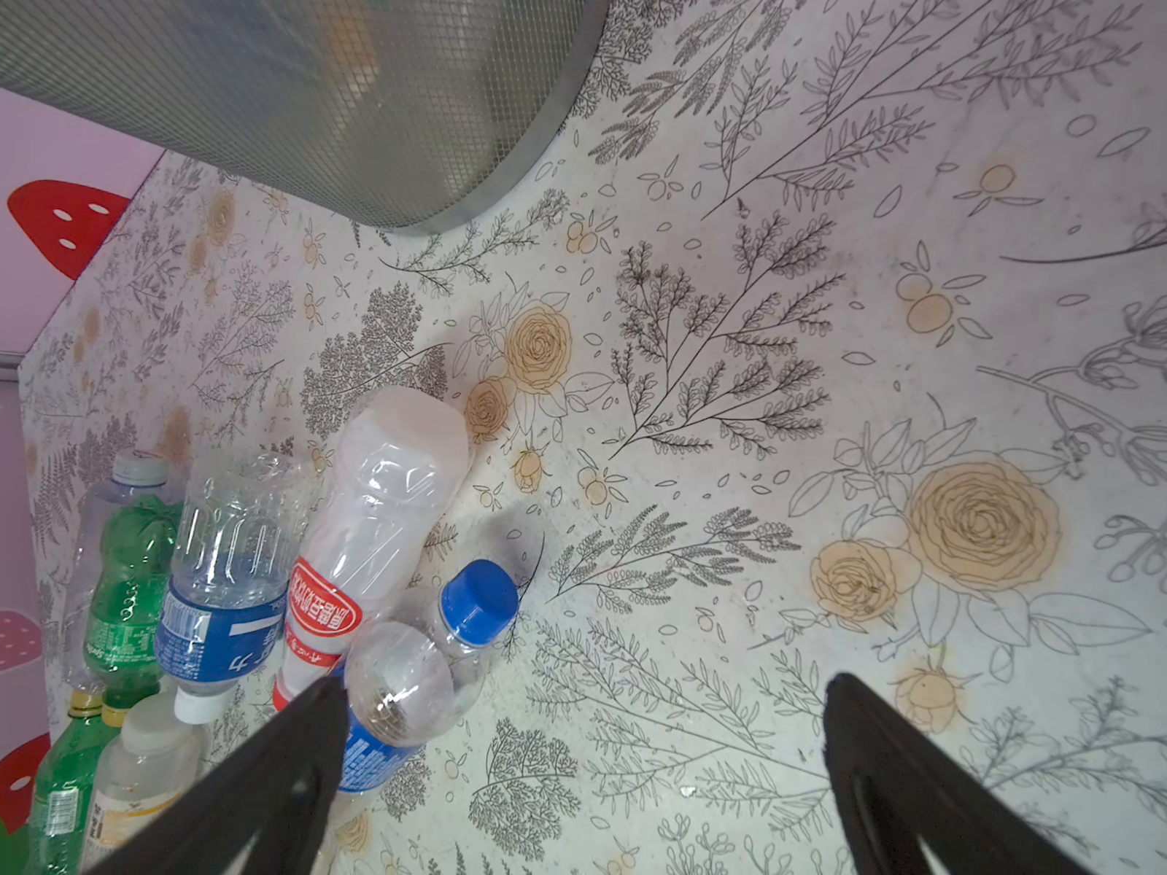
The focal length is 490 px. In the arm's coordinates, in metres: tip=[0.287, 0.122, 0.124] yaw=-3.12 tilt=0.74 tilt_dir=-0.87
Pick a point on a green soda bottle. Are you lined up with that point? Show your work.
Green soda bottle: at (140, 530)
Spot straight below the gripper: (727, 584)
Error right in the picture ≈ -0.389 m
Error up in the picture ≈ 0.006 m
Picture right, in the arm's axes = (cos(yaw), sin(yaw)) = (cos(-3.12), sin(-3.12)) = (-1.000, -0.022)
Picture up, in the arm's axes = (-sin(yaw), cos(yaw)) = (0.022, -1.000)
Move = error right × picture right + error up × picture up = -0.389 × (-1.000, -0.022) + 0.006 × (0.022, -1.000) = (0.389, 0.003) m
Target = tip + move = (0.287, 0.122) + (0.389, 0.003) = (0.676, 0.125) m
Length of the move = √(0.389² + 0.003²) = 0.389 m
Lined up (within 0.02 m)? 0.389 ≥ 0.02, so no
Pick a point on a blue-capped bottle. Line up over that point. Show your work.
Blue-capped bottle: at (417, 658)
Spot straight below the gripper: (727, 584)
Error right in the picture ≈ -0.125 m
Error up in the picture ≈ -0.033 m
Picture right, in the arm's axes = (cos(yaw), sin(yaw)) = (cos(-3.12), sin(-3.12)) = (-1.000, -0.022)
Picture up, in the arm's axes = (-sin(yaw), cos(yaw)) = (0.022, -1.000)
Move = error right × picture right + error up × picture up = -0.125 × (-1.000, -0.022) + (-0.033) × (0.022, -1.000) = (0.124, 0.036) m
Target = tip + move = (0.287, 0.122) + (0.124, 0.036) = (0.411, 0.158) m
Length of the move = √(0.124² + 0.036²) = 0.129 m
Lined up before moving (within 0.02 m)? 0.129 ≥ 0.02, so no
